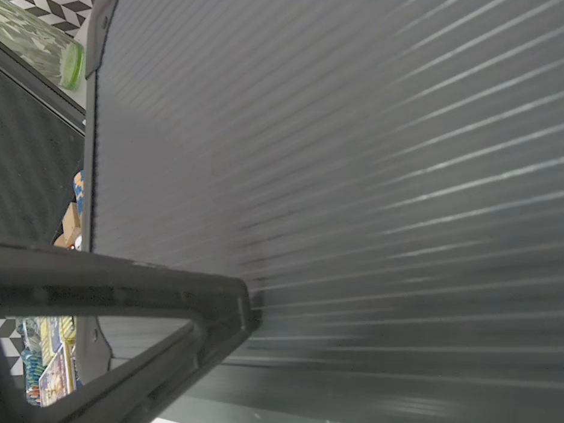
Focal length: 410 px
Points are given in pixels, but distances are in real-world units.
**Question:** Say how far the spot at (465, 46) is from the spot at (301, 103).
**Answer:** 4.2 cm

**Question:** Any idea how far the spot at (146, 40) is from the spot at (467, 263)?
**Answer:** 16.5 cm

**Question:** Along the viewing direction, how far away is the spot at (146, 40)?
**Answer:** 18.7 cm

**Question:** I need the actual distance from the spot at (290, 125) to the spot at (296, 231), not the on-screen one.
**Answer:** 2.9 cm

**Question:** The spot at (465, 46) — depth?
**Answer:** 9.4 cm

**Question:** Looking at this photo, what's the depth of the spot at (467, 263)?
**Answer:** 8.5 cm

